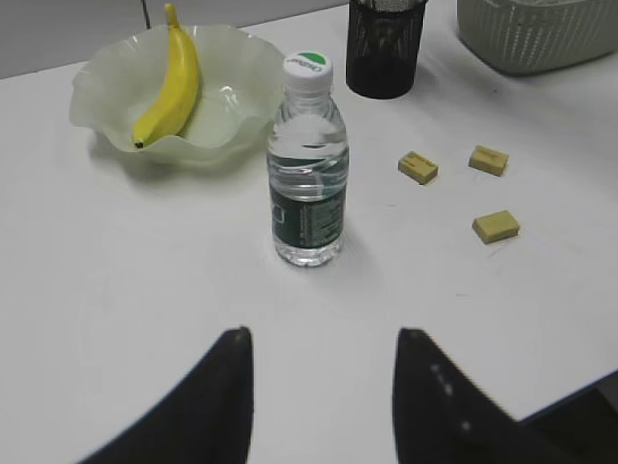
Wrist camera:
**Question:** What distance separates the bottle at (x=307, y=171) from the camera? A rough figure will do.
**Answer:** 38 centimeters

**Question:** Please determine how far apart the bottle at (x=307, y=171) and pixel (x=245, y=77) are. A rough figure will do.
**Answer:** 27 centimeters

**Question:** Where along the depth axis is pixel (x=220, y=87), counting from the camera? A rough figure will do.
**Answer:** 61 centimeters

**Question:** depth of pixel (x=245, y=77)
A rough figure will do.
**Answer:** 60 centimeters

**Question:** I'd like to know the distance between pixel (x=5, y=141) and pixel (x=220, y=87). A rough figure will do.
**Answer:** 22 centimeters

